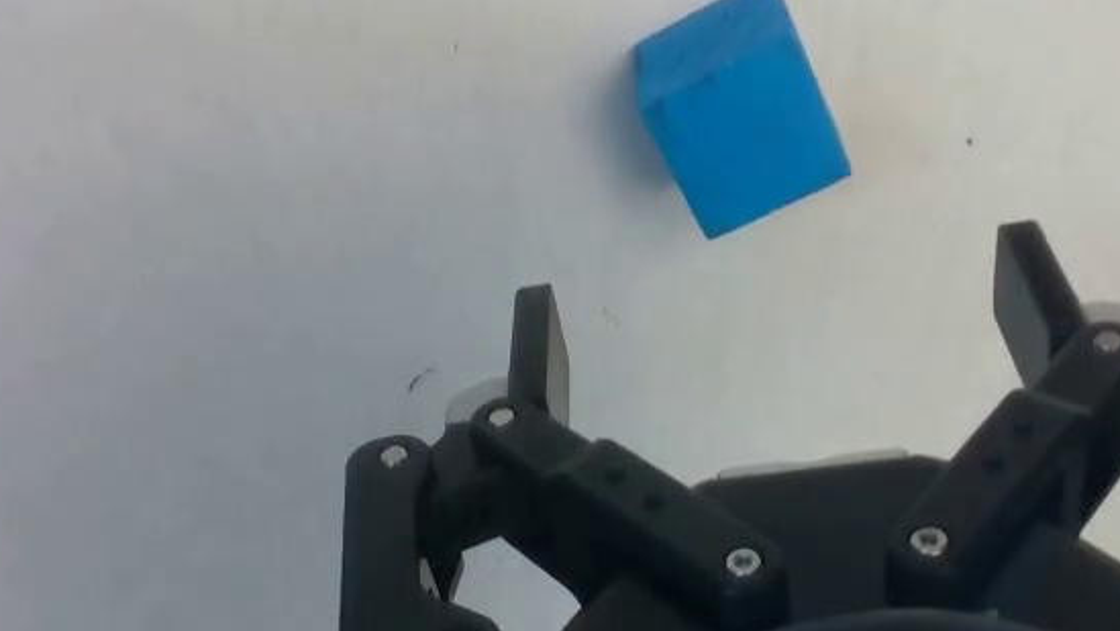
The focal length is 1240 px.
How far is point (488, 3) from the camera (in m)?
0.394
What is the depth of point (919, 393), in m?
0.487
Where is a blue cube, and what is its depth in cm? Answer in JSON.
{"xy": [739, 105], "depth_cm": 35.9}
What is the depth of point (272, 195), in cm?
43.3
